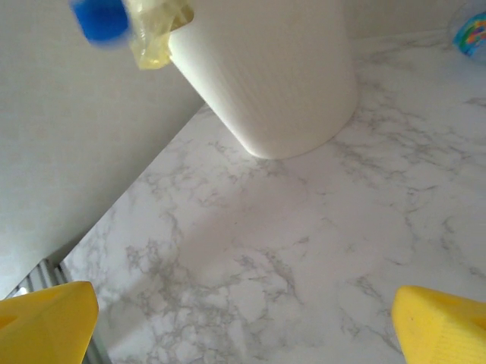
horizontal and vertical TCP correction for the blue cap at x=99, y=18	left by 8.4 centimetres, then up by 8.8 centimetres
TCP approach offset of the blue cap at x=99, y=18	12.4 centimetres
